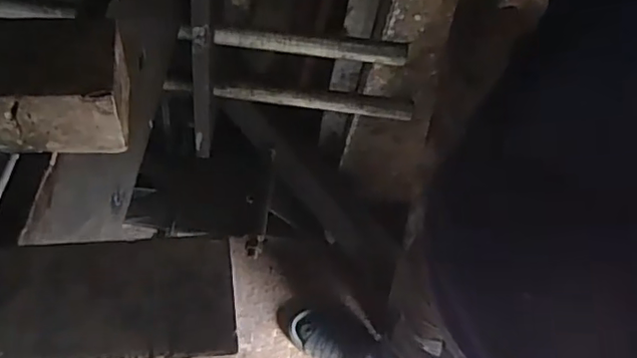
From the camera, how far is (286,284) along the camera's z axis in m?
1.299

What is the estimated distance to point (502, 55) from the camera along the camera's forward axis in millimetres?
857

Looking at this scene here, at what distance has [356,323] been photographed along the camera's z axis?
1.257m

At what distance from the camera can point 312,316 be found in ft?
4.117

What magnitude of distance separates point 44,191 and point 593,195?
1.092 feet

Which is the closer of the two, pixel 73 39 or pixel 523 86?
pixel 73 39

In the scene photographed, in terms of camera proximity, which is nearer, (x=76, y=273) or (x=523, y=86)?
(x=76, y=273)

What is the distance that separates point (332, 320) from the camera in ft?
4.115

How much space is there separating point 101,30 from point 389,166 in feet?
3.240

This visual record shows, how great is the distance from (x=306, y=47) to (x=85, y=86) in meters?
0.435

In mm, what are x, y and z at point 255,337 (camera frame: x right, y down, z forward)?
(-135, 334, 1229)

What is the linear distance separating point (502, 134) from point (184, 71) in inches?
16.90

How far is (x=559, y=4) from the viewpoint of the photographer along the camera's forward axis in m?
0.380

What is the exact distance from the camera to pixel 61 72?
10.21 inches

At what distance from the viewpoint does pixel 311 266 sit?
1.318 metres

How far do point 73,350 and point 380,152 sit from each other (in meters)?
1.009

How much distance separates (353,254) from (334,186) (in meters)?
0.158

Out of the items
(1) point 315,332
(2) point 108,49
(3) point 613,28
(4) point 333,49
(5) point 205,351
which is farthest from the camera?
(1) point 315,332

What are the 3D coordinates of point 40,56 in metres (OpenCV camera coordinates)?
(-0.131, -0.058, 0.264)

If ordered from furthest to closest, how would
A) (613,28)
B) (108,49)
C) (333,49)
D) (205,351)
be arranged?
(333,49)
(613,28)
(108,49)
(205,351)

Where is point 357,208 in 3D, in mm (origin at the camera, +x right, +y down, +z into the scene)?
(82, 66, 1334)

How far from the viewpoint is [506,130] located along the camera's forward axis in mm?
408
